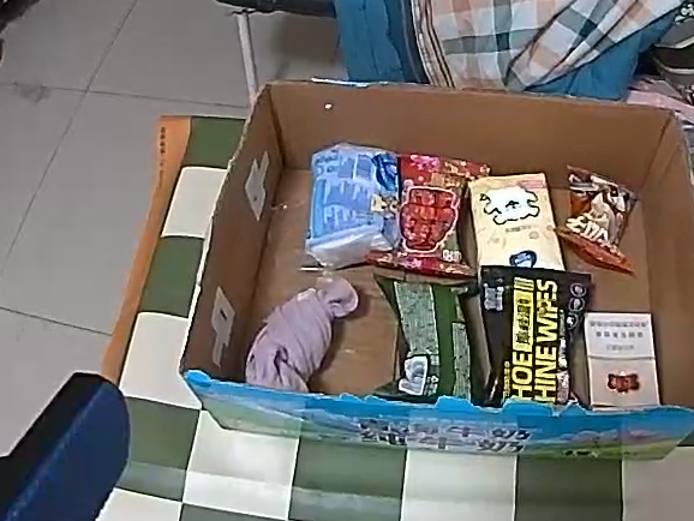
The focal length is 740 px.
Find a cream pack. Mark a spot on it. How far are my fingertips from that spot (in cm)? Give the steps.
Where the fingertips would meet: at (422, 357), depth ≈ 13.1 cm
Cream pack: at (516, 221), depth ≈ 55.3 cm
Forward = object depth - fingertip depth = 55.3 - 13.1 = 42.2 cm
Right of the fingertips ≈ 7.0 cm
Down from the fingertips ≈ 0.8 cm
Distance = √(forward² + right² + down²) = √(42.2² + 7.0² + 0.8²) = 42.8 cm
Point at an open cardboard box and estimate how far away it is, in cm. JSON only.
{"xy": [240, 243], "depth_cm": 53.3}
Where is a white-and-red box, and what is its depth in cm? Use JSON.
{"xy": [621, 359], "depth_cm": 51.8}
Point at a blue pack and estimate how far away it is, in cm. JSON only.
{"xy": [351, 201], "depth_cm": 56.1}
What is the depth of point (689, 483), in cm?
48.1
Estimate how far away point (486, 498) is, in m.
0.48
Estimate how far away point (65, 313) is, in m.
1.30
